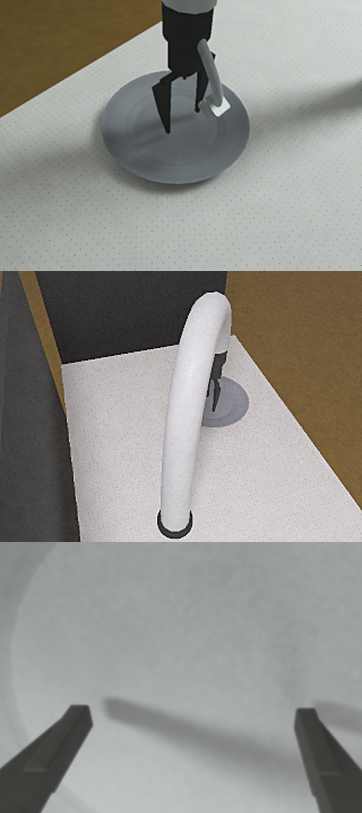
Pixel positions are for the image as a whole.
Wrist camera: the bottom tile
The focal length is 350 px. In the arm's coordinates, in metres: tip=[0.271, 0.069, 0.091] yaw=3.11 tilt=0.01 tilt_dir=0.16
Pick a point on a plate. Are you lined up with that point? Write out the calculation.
Plate: pixel (230, 678)
Spot straight below the gripper: (195, 703)
Error right in the picture: about 0.012 m
Error up in the picture: about 0.009 m
Picture right, in the arm's axes = (cos(yaw), sin(yaw)) = (cos(3.11), sin(3.11)) = (-1.000, 0.032)
Picture up, in the arm's axes = (-sin(yaw), cos(yaw)) = (-0.032, -1.000)
Move = error right * picture right + error up * picture up = 0.012 * (-1.000, 0.032) + 0.009 * (-0.032, -1.000) = (-0.012, -0.009) m
Target = tip + move = (0.271, 0.069) + (-0.012, -0.009) = (0.259, 0.060) m
Length of the move = sqrt((-0.012)^2 + (-0.009)^2) = 0.015 m
Lined up (within 0.02 m)? 0.015 < 0.02, so yes
